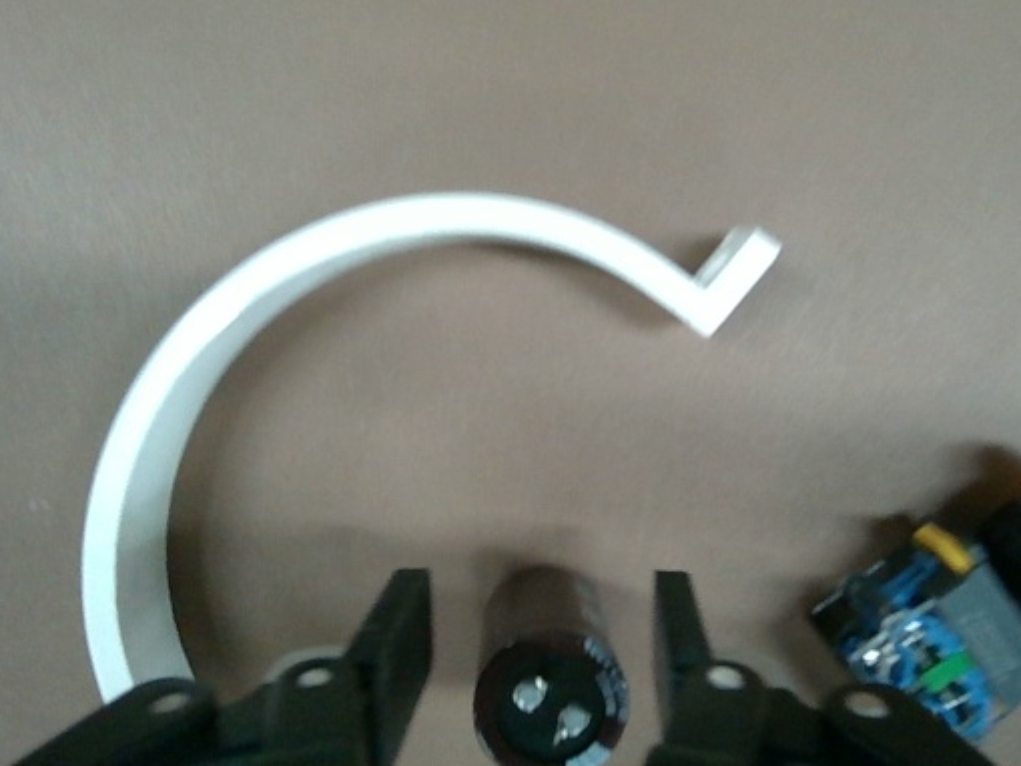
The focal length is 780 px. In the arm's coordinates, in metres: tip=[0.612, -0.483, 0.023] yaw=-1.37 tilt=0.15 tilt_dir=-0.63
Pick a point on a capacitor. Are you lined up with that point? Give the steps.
Capacitor: pixel (552, 698)
Where the gripper would land: (539, 641)
Gap right in the image ≈ 0.002 m
Gap up in the image ≈ -0.002 m
Image right, in the arm's axes = (cos(yaw), sin(yaw)) = (cos(-1.37), sin(-1.37)) = (0.199, -0.980)
Image up, in the arm's axes = (-sin(yaw), cos(yaw)) = (0.980, 0.199)
Move = gap right * image right + gap up * image up = 0.002 * (0.199, -0.980) + (-0.002) * (0.980, 0.199) = (-0.002, -0.002) m
Target = tip + move = (0.612, -0.483) + (-0.002, -0.002) = (0.610, -0.485) m
Length of the move = sqrt((-0.002)^2 + (-0.002)^2) = 0.003 m
Lined up (within 0.02 m)? 0.003 < 0.02, so yes
